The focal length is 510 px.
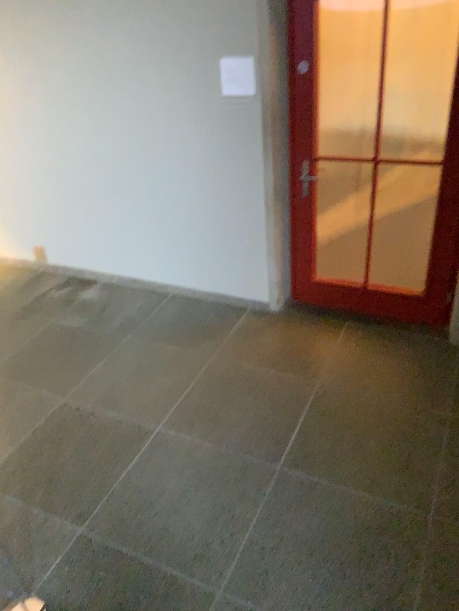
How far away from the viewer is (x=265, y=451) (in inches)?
105

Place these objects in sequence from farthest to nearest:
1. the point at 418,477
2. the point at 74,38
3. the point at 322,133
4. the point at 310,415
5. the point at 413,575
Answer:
the point at 74,38, the point at 322,133, the point at 310,415, the point at 418,477, the point at 413,575

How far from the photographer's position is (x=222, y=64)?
9.86 ft

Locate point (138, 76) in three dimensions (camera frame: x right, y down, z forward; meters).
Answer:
(-0.58, -1.45, 3.31)

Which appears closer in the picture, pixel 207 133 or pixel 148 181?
pixel 207 133

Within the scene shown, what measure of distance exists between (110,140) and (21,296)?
5.09 ft

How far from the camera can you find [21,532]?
7.79 ft

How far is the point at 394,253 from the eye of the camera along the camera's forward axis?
133 inches

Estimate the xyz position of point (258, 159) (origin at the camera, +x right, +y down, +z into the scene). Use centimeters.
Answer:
(19, -89, 325)

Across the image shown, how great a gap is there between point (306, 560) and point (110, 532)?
2.91ft

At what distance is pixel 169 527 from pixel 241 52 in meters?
2.56

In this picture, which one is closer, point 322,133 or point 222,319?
point 322,133

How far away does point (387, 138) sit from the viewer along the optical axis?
2.99 meters

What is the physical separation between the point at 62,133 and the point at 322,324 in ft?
7.88

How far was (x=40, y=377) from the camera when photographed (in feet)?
10.9

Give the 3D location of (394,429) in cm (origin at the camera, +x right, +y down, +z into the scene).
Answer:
(88, 70, 271)

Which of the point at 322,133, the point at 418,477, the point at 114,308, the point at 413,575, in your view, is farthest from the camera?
the point at 114,308

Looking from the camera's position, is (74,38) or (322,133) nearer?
(322,133)

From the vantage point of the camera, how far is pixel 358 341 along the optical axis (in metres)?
3.39

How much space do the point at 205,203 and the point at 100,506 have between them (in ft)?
6.81

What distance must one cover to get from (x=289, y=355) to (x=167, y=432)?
0.95 metres

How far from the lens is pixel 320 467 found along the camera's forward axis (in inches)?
100

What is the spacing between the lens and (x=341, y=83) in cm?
298
